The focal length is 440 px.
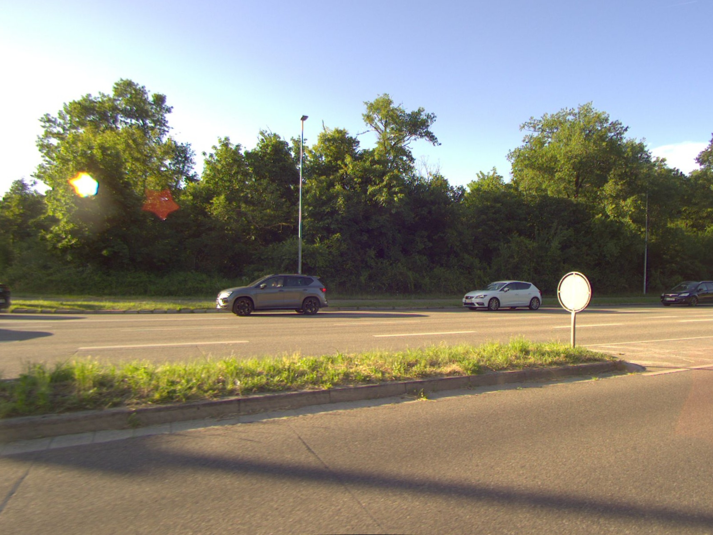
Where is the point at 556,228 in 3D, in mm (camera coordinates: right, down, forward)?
(15646, -2949, 33841)

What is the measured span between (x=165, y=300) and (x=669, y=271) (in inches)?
1653

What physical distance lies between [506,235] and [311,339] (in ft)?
87.3

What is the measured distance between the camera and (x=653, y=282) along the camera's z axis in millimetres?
37892

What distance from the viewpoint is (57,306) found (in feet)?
58.2

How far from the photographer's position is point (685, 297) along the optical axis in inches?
1041

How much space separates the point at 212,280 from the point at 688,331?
2187cm

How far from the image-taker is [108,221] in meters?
26.4

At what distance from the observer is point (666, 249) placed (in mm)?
38990

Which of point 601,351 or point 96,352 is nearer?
point 96,352

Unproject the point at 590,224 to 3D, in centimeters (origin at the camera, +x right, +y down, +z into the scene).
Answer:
(1929, -336, 3559)

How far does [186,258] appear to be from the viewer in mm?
28584

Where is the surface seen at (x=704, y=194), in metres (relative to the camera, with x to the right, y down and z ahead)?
(50.37, -10.17, 61.90)

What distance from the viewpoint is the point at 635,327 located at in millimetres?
12468

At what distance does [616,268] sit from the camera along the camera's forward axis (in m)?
37.0

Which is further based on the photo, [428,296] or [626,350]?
[428,296]

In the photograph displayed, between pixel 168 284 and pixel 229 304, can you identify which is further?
pixel 168 284

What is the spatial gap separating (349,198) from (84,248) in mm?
16104

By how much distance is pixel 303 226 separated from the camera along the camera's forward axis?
94.7ft

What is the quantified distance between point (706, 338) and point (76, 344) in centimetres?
1403

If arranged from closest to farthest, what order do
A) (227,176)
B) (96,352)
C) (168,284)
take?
(96,352) → (168,284) → (227,176)

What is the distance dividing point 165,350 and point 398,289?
22.1 metres

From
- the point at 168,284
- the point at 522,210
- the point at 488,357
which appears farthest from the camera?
the point at 522,210
